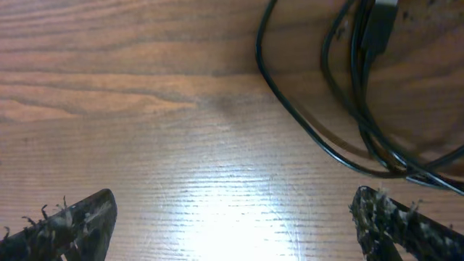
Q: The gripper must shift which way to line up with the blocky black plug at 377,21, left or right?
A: right
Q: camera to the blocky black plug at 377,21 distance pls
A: 14.1 centimeters
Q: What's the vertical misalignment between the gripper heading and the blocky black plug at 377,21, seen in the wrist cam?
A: up: 7.2 centimeters
